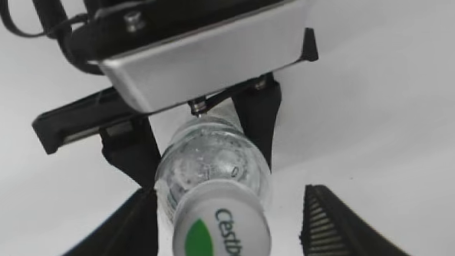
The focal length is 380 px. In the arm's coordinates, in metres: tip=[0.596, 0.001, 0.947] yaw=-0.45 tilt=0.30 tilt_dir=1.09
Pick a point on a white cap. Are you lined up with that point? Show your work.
White cap: pixel (221, 246)
Going straight down, the gripper lands at: (233, 215)
Offset right in the picture ≈ -0.004 m
Offset up in the picture ≈ -0.005 m
Picture right, in the arm's axes = (cos(yaw), sin(yaw)) = (cos(-0.45), sin(-0.45)) = (0.900, -0.435)
Picture up, in the arm's axes = (-sin(yaw), cos(yaw)) = (0.435, 0.900)
Move = offset right × picture right + offset up × picture up = -0.004 × (0.900, -0.435) + (-0.005) × (0.435, 0.900) = (-0.006, -0.003) m
New position = tip + move = (0.596, 0.001) + (-0.006, -0.003) = (0.590, -0.002) m
Distance to move = √((-0.006)² + (-0.003)²) = 0.007 m
Lined up (within 0.02 m)? 0.007 < 0.02, so yes
